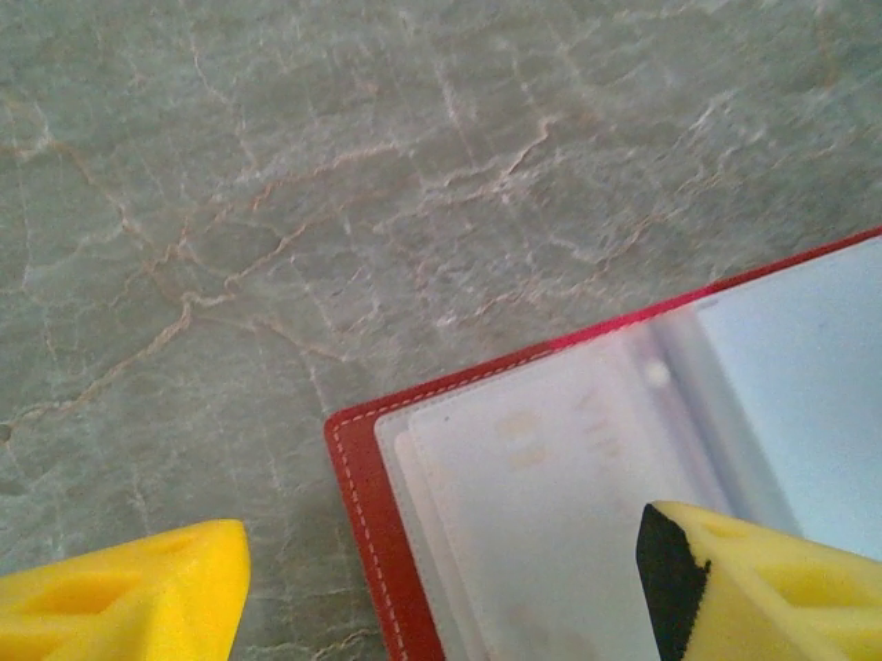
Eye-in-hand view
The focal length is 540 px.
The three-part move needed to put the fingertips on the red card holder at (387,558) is 1.2 centimeters left, 2.9 centimeters down and 2.0 centimeters forward.
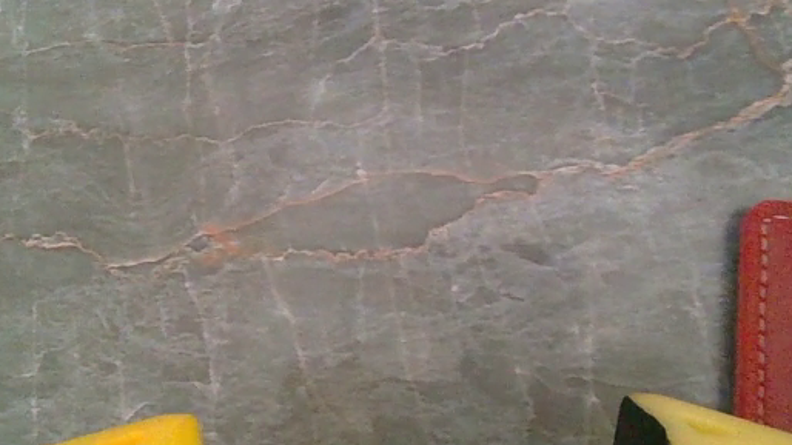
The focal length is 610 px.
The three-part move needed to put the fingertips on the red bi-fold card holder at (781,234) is 7.1 centimeters right, 1.7 centimeters up and 3.2 centimeters forward.
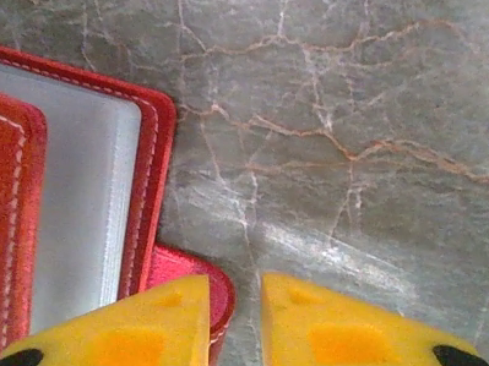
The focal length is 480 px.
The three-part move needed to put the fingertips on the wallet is 3.5 centimeters left, 2.9 centimeters up and 0.1 centimeters forward.
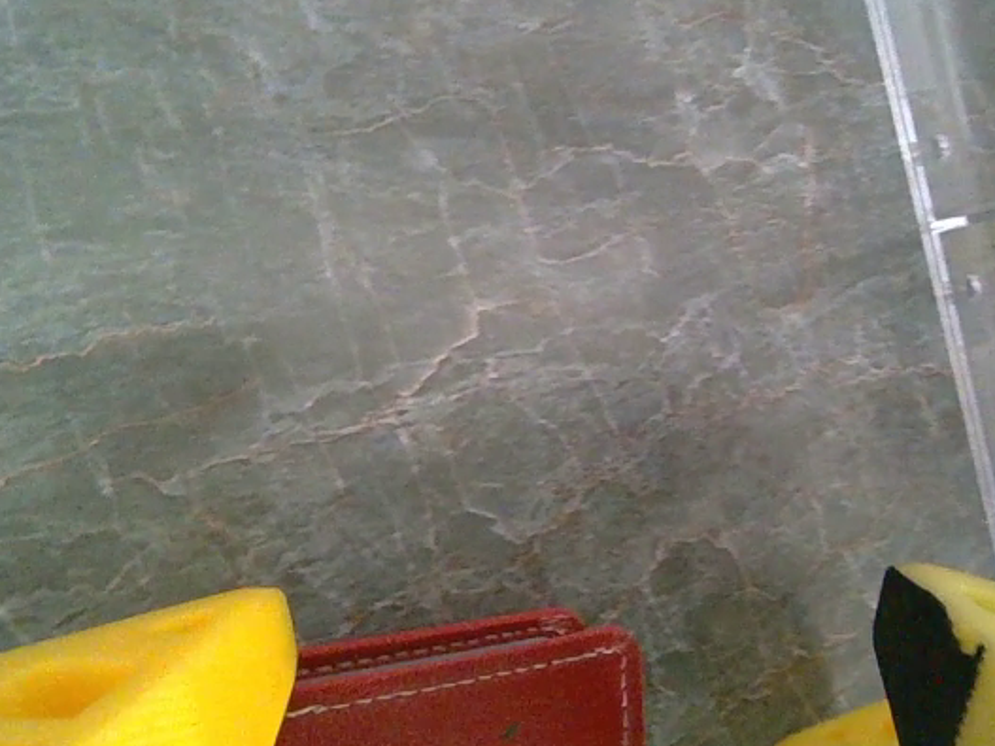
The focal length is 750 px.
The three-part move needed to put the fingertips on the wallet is 1.0 centimeters left, 2.6 centimeters down and 0.6 centimeters forward.
